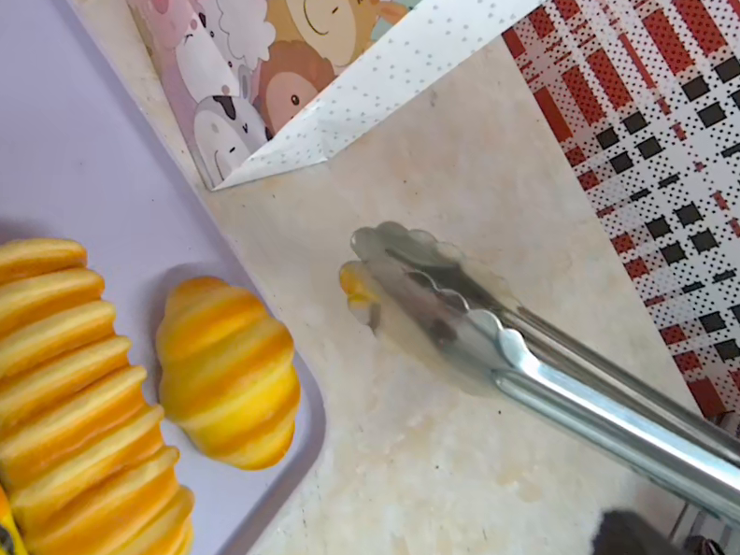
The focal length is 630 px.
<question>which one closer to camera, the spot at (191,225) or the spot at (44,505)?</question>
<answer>spot at (44,505)</answer>
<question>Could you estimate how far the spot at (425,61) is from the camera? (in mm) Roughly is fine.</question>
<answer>342</answer>
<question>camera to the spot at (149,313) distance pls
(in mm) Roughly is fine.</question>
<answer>316</answer>
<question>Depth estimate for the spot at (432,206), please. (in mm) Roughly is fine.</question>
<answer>519</answer>
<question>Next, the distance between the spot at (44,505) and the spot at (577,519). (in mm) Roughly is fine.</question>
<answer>394</answer>
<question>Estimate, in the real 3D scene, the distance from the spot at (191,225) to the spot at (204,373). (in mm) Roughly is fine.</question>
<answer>93</answer>
